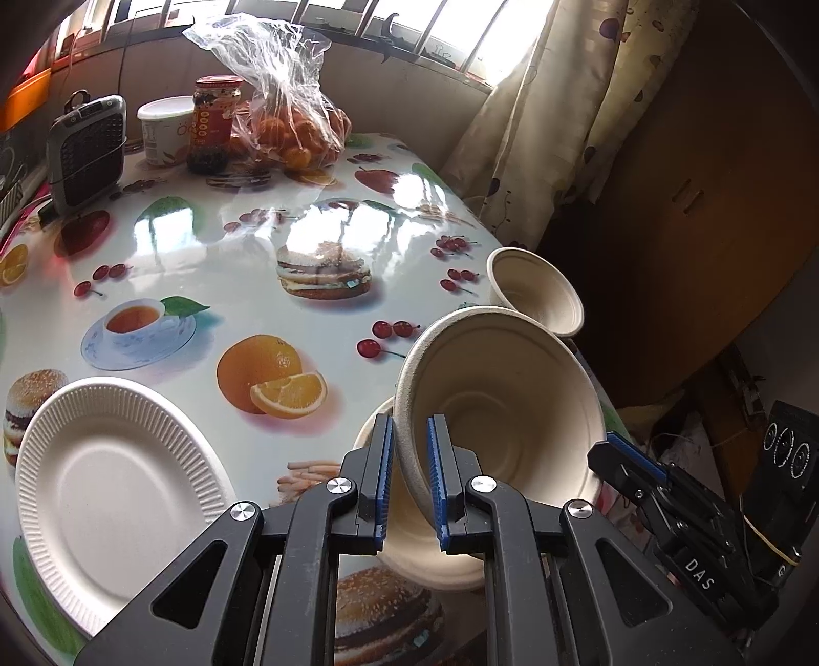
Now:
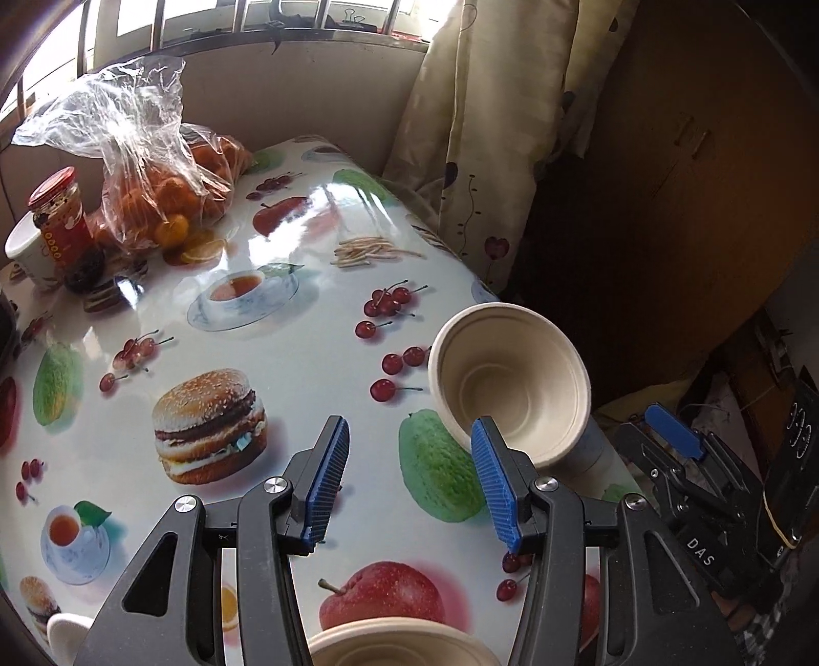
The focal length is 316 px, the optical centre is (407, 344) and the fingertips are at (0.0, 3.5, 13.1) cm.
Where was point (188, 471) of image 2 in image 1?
[303, 289]
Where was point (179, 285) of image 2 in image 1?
[300, 191]
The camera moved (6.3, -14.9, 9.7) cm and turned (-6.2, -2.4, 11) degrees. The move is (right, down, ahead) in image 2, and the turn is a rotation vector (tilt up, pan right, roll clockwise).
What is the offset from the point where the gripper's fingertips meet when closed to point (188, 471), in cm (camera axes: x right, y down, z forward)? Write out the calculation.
In image 1: (303, 289)
Lens distortion: too large to triangulate
Estimated depth ~ 17.0 cm
Right of the camera ~ -15.5 cm
Down from the camera ~ 9.0 cm
Offset = (right, down, depth) - fingertips = (-15.5, 9.0, 17.0) - (0.0, 3.5, 13.1) = (-15.5, 5.5, 3.9) cm
Would the fingertips close on that exact spot? no
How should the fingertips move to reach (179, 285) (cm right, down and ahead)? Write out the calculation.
In image 1: (300, 191)
Lens distortion: too large to triangulate
Estimated depth ~ 24.7 cm
Right of the camera ~ -22.4 cm
Down from the camera ~ -5.7 cm
Offset = (right, down, depth) - fingertips = (-22.4, -5.7, 24.7) - (0.0, 3.5, 13.1) = (-22.4, -9.2, 11.6) cm
Would the fingertips close on that exact spot? no
